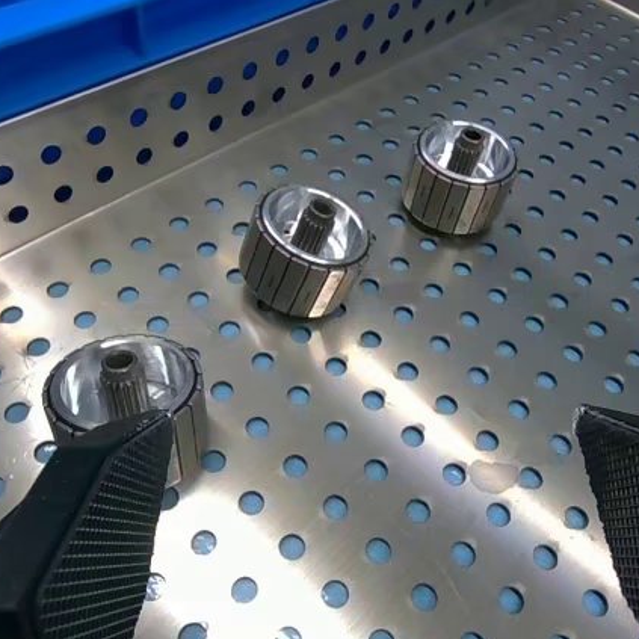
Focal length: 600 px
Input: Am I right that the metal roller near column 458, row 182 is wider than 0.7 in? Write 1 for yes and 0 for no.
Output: 1
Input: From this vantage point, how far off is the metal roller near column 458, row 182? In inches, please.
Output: Approximately 8 in.
